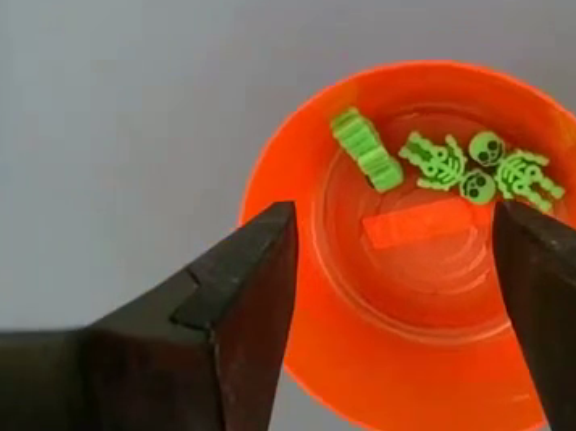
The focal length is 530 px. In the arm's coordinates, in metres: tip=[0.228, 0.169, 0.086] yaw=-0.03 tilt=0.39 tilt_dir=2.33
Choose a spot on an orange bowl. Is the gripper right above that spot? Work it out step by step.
Orange bowl: at (446, 241)
Going straight down, the gripper lands at: (437, 175)
Error right in the image ≈ 0.003 m
Error up in the image ≈ -0.027 m
Image right, in the arm's axes = (cos(yaw), sin(yaw)) = (cos(-0.03), sin(-0.03)) = (1.000, -0.030)
Image up, in the arm's axes = (-sin(yaw), cos(yaw)) = (0.030, 1.000)
Move = error right · image right + error up · image up = 0.003 · (1.000, -0.030) + (-0.027) · (0.030, 1.000) = (0.002, -0.027) m
New position = tip + move = (0.228, 0.169) + (0.002, -0.027) = (0.230, 0.142) m
Distance to move = √(0.002² + (-0.027)²) = 0.027 m
Lined up (within 0.02 m)? 0.027 ≥ 0.02, so no
